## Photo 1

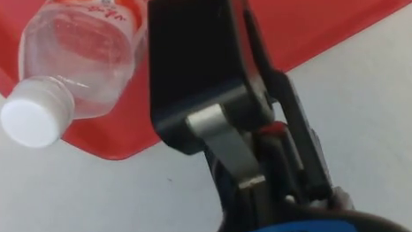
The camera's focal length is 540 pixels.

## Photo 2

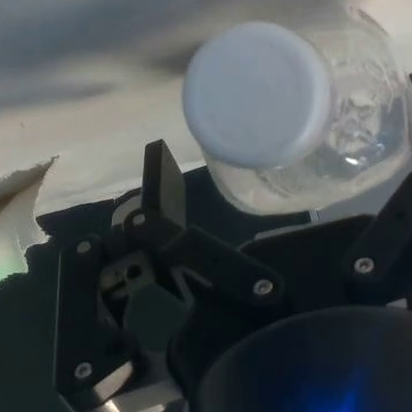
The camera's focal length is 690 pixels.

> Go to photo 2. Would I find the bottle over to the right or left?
right
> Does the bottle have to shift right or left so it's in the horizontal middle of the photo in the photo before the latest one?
right
